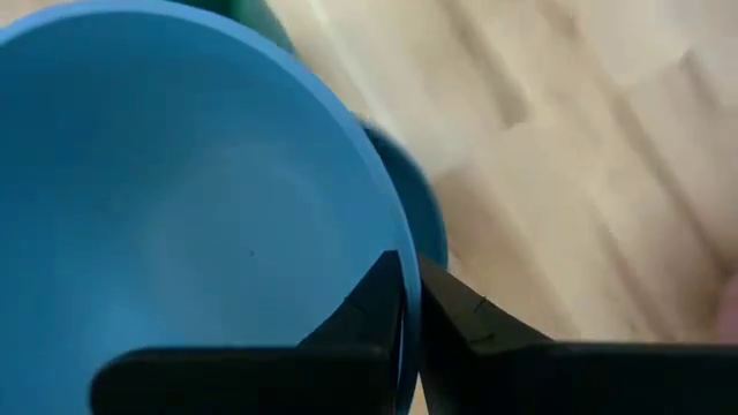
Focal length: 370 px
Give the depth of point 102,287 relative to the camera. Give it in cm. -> Somewhere near 12.9 centimeters.
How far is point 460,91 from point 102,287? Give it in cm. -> Estimated: 20.9 centimeters.
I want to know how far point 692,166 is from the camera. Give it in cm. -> About 20.7 centimeters from the camera.
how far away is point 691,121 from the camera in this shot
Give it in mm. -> Looks like 206 millimeters.
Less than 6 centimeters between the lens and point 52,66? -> No
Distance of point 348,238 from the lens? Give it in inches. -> Maybe 4.6 inches.
